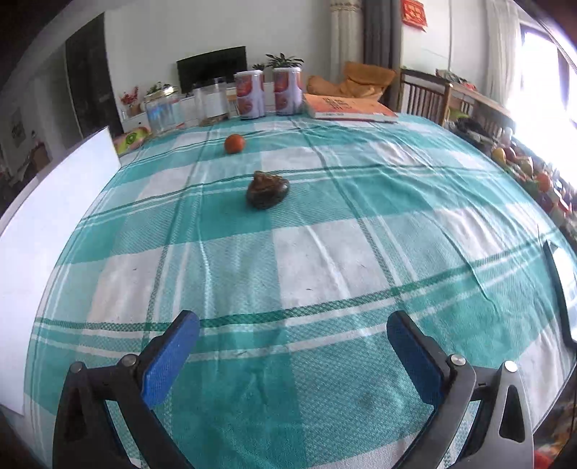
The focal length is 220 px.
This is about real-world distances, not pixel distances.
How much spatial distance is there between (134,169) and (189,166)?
144mm

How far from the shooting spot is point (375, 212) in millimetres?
199

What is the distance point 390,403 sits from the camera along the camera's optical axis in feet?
0.298

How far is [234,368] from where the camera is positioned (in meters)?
0.110

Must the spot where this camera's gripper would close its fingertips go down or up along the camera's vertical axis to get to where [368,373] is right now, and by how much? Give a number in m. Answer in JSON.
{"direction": "down", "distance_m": 0.034}

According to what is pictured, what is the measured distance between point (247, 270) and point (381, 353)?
0.347ft

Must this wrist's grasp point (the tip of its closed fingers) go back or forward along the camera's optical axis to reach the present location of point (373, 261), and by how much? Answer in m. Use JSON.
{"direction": "forward", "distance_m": 0.031}

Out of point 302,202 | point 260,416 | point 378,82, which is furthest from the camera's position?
point 378,82

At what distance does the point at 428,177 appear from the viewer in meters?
0.248

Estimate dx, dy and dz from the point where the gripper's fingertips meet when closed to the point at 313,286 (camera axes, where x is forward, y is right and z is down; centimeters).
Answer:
(1.8, 1.4, -1.1)

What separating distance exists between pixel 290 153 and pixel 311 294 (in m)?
0.219

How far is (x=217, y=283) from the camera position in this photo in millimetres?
150

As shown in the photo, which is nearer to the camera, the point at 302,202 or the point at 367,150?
the point at 302,202

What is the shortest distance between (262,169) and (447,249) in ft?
0.730

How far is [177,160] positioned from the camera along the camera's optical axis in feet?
1.022

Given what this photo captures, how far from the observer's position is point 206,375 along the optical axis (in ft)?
0.347

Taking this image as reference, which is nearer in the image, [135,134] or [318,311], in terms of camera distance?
[318,311]

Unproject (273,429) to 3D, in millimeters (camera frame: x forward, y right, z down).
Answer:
(86, -9, 93)

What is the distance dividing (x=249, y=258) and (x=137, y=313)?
0.099 metres

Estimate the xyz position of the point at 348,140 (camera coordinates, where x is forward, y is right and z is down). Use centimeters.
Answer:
(32.4, 9.2, -17.6)

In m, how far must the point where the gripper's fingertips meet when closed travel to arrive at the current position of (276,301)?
0.016

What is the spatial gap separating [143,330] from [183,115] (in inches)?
20.24

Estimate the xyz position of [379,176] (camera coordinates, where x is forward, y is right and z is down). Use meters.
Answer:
(0.244, 0.105, -0.087)

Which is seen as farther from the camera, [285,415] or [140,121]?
[140,121]

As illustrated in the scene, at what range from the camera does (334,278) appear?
0.151 metres

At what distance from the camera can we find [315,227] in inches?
7.36

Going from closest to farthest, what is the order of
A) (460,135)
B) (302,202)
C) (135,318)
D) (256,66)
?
(135,318)
(302,202)
(460,135)
(256,66)
